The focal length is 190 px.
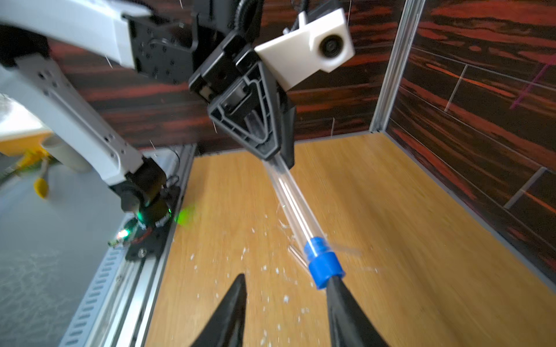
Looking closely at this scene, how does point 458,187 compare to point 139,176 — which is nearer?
point 139,176

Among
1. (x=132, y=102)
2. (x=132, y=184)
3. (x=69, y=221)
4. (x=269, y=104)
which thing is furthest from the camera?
(x=132, y=102)

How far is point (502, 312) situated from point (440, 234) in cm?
14.1

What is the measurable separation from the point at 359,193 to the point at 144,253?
530 mm

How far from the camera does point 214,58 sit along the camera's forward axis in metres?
0.17

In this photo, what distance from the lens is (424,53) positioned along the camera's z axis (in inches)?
21.86

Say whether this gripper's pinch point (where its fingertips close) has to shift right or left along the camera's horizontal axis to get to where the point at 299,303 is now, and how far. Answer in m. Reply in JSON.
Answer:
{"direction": "right", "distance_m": 0.032}

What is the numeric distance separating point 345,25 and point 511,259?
0.54m

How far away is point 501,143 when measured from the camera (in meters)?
0.41

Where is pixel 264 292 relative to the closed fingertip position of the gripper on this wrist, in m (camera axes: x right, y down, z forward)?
(-0.032, 0.158, 0.265)

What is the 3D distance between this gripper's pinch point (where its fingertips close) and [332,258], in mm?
27

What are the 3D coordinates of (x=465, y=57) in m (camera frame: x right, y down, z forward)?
(0.431, -0.250, 0.455)

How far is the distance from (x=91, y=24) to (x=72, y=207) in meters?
0.54

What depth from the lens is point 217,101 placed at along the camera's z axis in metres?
0.18

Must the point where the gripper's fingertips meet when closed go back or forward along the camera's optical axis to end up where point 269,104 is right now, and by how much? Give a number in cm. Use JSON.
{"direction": "forward", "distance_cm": 6.0}

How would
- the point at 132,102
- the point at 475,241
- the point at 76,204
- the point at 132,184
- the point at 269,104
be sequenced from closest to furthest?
the point at 269,104 < the point at 132,184 < the point at 475,241 < the point at 76,204 < the point at 132,102

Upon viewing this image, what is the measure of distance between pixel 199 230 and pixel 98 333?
0.711ft

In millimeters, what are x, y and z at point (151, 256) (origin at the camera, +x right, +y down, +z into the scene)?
(-281, 171, 419)

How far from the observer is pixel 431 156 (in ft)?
1.90

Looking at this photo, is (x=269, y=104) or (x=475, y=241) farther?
(x=475, y=241)

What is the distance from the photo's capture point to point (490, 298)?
337 mm

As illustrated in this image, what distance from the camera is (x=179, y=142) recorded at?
73.9 cm

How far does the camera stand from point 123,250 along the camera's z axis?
0.43m

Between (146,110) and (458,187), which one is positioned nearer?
(458,187)

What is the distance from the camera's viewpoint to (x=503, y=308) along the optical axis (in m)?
0.33

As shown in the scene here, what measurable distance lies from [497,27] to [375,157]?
36.3cm

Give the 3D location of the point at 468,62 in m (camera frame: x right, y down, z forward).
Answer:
(0.432, -0.238, 0.450)
